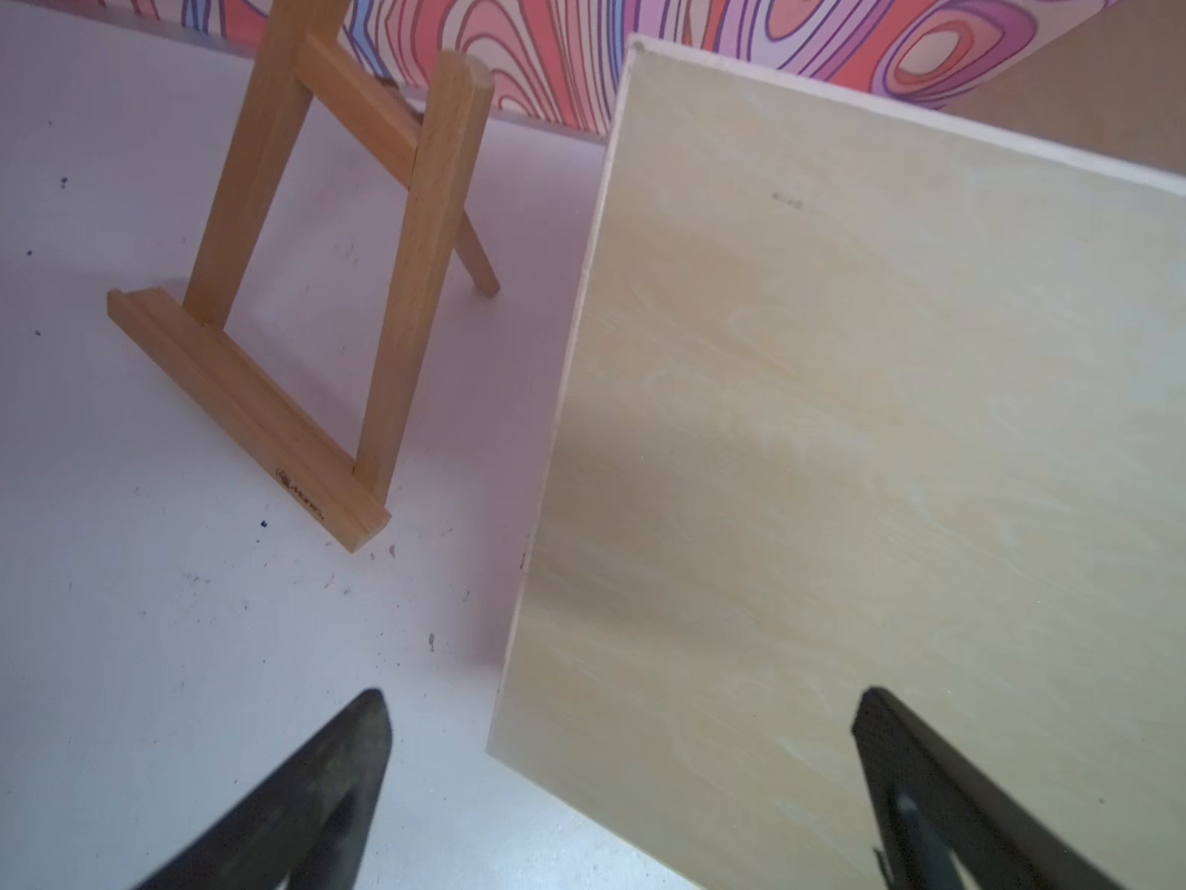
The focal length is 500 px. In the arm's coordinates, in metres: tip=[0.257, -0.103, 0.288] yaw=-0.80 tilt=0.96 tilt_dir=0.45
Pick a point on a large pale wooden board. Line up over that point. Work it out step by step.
Large pale wooden board: pixel (909, 463)
Going straight down, the gripper lands at: (450, 690)
Gap right in the picture ≈ 0.085 m
Gap up in the picture ≈ 0.059 m
Picture right, in the arm's axes = (cos(yaw), sin(yaw)) = (cos(-0.80), sin(-0.80)) = (0.697, -0.717)
Picture up, in the arm's axes = (-sin(yaw), cos(yaw)) = (0.717, 0.697)
Move = gap right * picture right + gap up * picture up = 0.085 * (0.697, -0.717) + 0.059 * (0.717, 0.697) = (0.102, -0.020) m
New position = tip + move = (0.257, -0.103) + (0.102, -0.020) = (0.359, -0.123) m
Distance to move = sqrt(0.102^2 + (-0.020)^2) = 0.104 m
Lined up to begin with (within 0.02 m)? 0.104 >= 0.02, so no
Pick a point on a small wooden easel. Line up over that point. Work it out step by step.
Small wooden easel: pixel (417, 282)
Going straight down, the gripper lands at: (450, 690)
Gap right in the picture ≈ -0.055 m
Gap up in the picture ≈ 0.161 m
Picture right, in the arm's axes = (cos(yaw), sin(yaw)) = (cos(-0.80), sin(-0.80)) = (0.697, -0.717)
Picture up, in the arm's axes = (-sin(yaw), cos(yaw)) = (0.717, 0.697)
Move = gap right * picture right + gap up * picture up = -0.055 * (0.697, -0.717) + 0.161 * (0.717, 0.697) = (0.077, 0.152) m
New position = tip + move = (0.257, -0.103) + (0.077, 0.152) = (0.334, 0.049) m
Distance to move = sqrt(0.077^2 + 0.152^2) = 0.170 m
Lined up to begin with (within 0.02 m)? 0.170 >= 0.02, so no
